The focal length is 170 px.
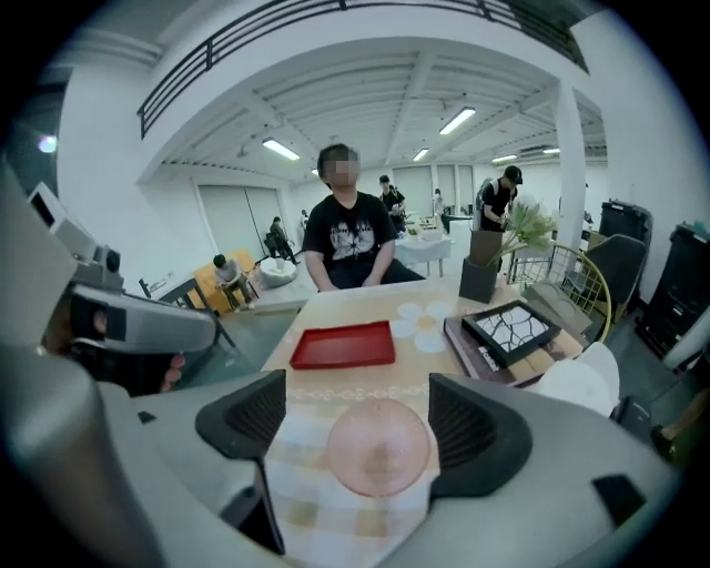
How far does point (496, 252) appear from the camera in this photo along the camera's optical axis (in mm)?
331

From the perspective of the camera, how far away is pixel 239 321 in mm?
1929

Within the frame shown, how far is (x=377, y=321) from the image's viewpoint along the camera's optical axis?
0.36 metres

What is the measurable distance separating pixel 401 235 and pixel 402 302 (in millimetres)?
1837

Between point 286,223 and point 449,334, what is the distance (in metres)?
5.58

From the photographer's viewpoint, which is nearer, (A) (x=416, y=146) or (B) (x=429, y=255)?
(B) (x=429, y=255)

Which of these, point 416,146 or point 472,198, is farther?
point 472,198

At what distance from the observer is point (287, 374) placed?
28.2 cm

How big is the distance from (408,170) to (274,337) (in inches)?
237.17

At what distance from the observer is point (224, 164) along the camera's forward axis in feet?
7.73

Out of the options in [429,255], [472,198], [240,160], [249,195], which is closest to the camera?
[429,255]

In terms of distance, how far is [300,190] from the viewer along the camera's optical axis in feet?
15.46

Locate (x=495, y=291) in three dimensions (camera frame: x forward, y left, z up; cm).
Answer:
(38.4, -38.4, -0.8)

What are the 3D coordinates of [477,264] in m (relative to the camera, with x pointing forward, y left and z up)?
(0.367, -0.307, 0.060)

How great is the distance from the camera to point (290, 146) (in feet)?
8.62

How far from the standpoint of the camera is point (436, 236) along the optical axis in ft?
5.86

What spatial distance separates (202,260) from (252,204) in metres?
2.15
